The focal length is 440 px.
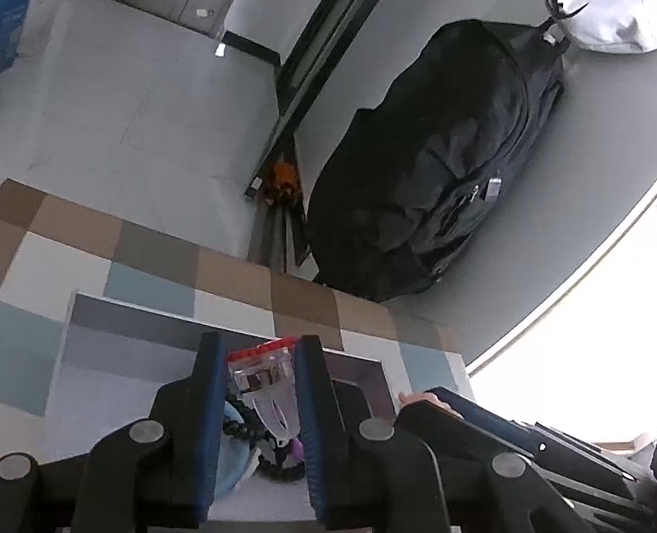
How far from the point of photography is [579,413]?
0.442 meters

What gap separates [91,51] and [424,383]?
1628mm

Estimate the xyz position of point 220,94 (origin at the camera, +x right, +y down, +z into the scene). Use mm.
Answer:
(-421, -697, 1619)

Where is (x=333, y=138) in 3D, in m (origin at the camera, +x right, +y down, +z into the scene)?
(0.020, -0.357, 1.185)

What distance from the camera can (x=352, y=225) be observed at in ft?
1.954

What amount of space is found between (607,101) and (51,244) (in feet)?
1.967

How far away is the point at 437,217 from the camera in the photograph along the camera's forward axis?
1.757 ft

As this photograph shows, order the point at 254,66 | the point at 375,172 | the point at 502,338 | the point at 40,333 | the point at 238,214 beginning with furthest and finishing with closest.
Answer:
1. the point at 254,66
2. the point at 238,214
3. the point at 375,172
4. the point at 502,338
5. the point at 40,333

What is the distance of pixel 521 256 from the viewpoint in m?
0.516

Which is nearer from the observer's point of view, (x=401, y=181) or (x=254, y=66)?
(x=401, y=181)

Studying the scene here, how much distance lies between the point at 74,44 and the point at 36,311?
158.4 centimetres

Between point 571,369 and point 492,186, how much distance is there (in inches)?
9.73

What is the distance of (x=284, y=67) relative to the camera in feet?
6.792

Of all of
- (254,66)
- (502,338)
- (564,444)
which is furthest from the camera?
(254,66)

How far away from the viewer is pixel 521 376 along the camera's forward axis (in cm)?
52.0

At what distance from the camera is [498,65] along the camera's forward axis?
0.454 metres

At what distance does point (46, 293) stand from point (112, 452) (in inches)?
7.95

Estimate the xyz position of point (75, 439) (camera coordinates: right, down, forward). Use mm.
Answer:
(-120, 88, 175)

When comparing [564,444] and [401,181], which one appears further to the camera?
[401,181]

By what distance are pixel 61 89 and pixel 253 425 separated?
128.9 cm

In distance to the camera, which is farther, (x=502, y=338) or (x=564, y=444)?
(x=502, y=338)

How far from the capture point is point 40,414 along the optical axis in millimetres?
173

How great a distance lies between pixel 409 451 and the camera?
0.247 ft
